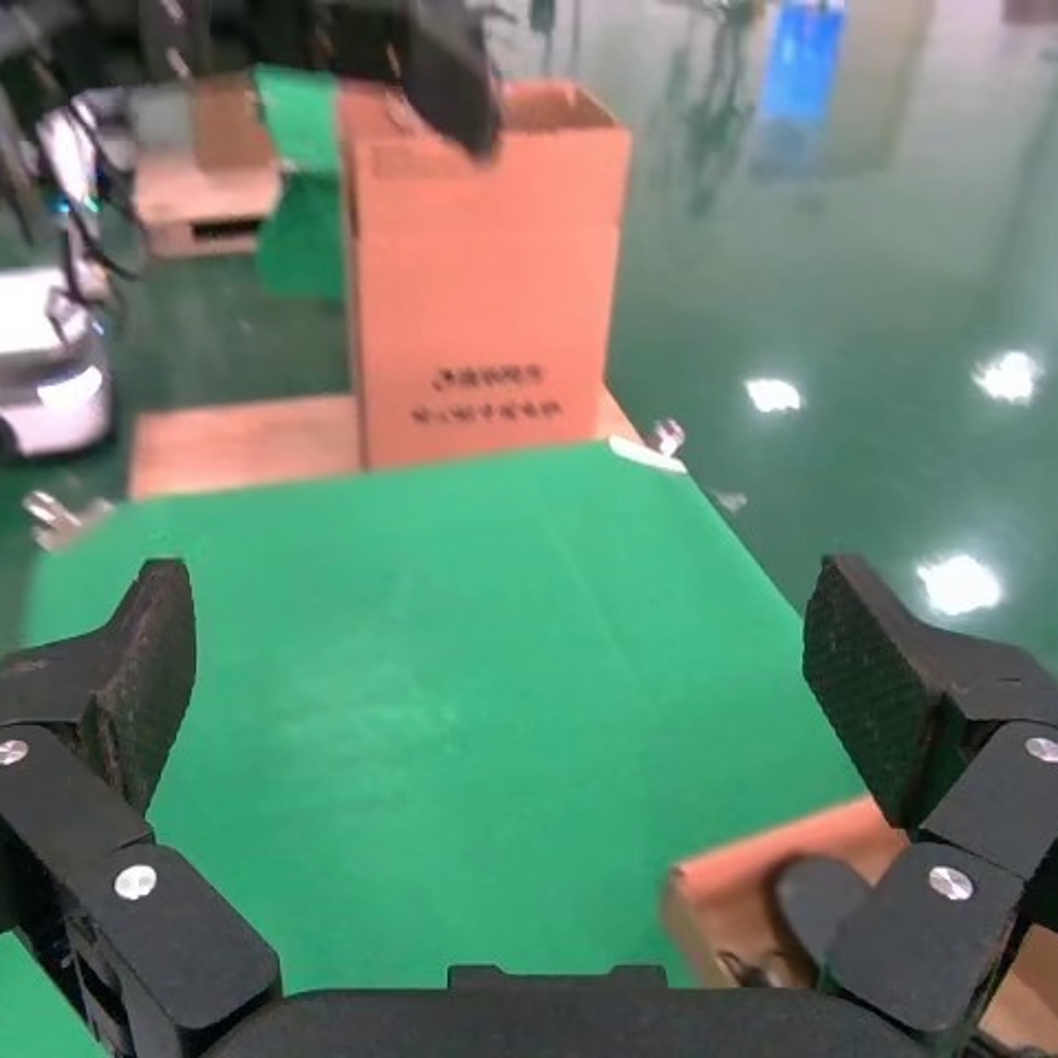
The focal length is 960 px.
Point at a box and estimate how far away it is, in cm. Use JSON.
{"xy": [481, 236], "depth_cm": 133.1}
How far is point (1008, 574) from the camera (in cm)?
141.4
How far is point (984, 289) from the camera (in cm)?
218.2
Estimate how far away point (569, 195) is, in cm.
131.2
